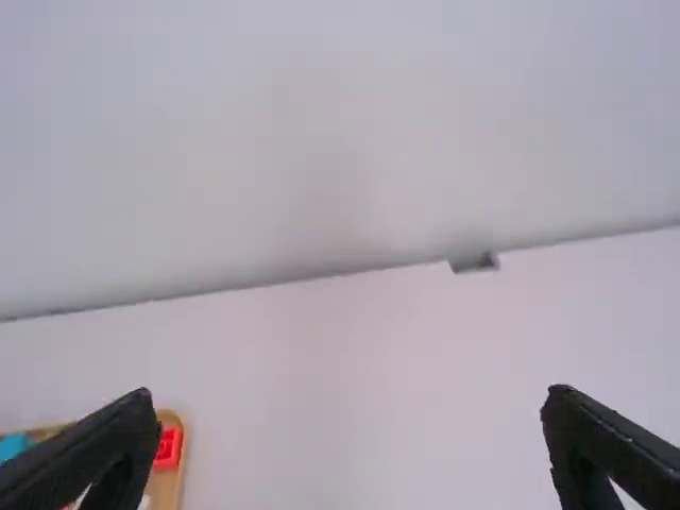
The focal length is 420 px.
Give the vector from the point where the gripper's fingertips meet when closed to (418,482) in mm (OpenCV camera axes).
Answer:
(62, 168, 278)

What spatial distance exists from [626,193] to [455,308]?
30.2cm

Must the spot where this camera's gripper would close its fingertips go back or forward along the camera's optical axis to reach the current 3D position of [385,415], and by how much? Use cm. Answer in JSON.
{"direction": "forward", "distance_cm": 32.5}

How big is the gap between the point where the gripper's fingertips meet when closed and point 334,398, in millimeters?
361

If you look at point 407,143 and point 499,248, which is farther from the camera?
point 499,248

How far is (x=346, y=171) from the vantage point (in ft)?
1.618

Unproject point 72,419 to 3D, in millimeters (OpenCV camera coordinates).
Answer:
(-294, 170, 437)

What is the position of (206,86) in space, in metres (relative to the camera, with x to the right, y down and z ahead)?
(-0.141, -0.171, 0.408)

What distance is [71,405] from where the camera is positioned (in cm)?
44.8

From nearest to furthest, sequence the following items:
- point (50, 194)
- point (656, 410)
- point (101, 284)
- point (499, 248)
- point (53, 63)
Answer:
point (53, 63) < point (656, 410) < point (50, 194) < point (101, 284) < point (499, 248)

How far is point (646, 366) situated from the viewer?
0.444 m

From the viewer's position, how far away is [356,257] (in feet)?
1.917

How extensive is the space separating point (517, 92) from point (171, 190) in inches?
15.98

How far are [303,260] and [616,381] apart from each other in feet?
1.295

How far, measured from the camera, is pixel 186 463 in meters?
0.395

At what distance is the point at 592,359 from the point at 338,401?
0.282m

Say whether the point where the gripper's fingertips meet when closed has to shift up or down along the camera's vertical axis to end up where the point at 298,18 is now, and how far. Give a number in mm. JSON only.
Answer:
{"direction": "up", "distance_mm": 256}

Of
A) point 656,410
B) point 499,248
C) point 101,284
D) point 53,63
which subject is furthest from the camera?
point 499,248

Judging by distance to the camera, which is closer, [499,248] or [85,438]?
[85,438]

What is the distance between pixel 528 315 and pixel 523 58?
0.289 m

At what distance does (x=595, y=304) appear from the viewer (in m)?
0.508

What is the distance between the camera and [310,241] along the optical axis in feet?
1.824

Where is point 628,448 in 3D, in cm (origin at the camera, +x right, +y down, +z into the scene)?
(4.5, 3.1, 6.6)

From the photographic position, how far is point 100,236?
0.505m

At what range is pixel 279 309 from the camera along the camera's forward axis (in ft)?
1.740

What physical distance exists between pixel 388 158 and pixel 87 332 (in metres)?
0.434
